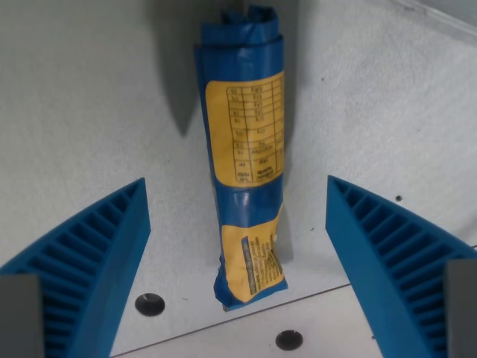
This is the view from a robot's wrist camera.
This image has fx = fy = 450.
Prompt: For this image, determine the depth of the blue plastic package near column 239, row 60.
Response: Estimated at 0.178 metres.

